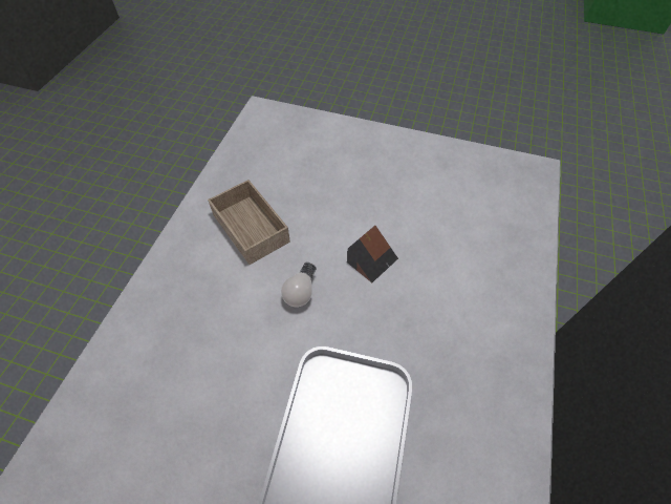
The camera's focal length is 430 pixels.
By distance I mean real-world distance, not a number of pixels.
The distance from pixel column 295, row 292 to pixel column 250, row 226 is 139 mm.
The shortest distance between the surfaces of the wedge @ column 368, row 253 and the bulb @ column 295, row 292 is 42 mm.
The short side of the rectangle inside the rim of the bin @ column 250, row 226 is 56 mm.
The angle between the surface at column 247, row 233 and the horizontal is 0°.
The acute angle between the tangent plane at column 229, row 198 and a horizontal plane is 90°.
